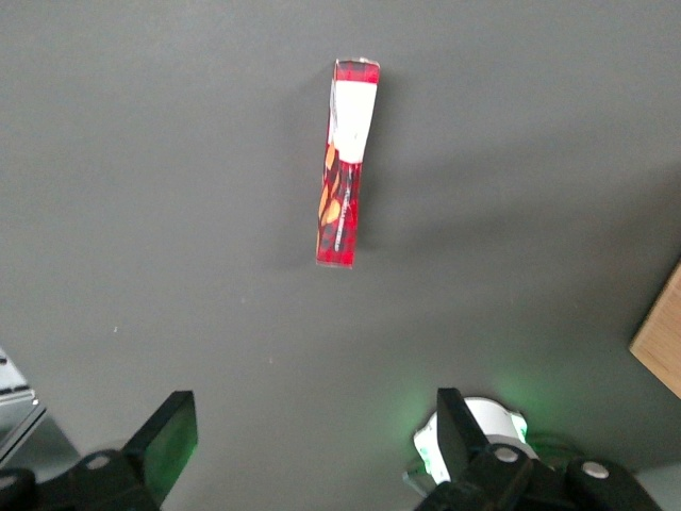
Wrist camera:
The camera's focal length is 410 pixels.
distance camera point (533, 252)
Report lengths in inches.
Approx. 22.3 inches.
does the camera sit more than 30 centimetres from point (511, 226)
Yep.
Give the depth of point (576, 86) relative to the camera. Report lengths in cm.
Approx. 47.8 centimetres.
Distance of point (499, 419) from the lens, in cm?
Approx. 65.3 centimetres.
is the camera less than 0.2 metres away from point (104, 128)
Nope.
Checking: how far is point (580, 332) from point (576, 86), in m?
Approx. 0.355 metres.
